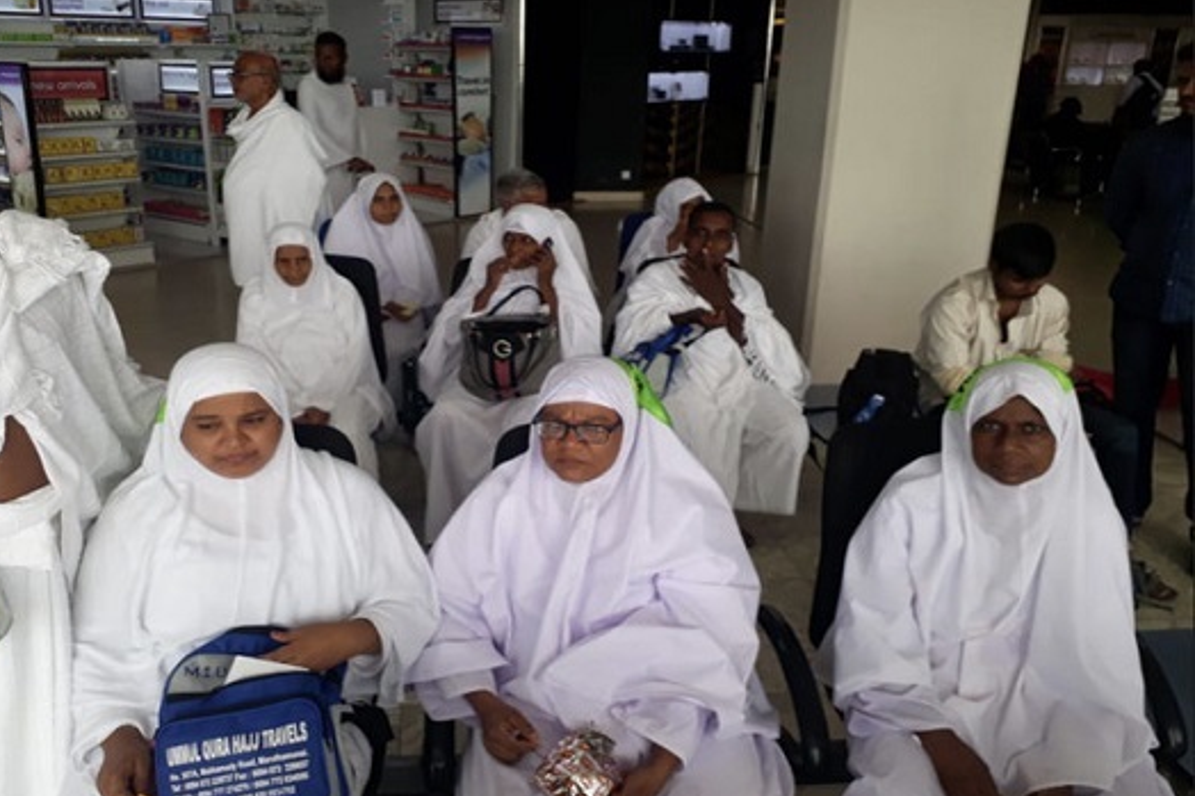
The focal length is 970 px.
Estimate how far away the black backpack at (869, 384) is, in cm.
299.4
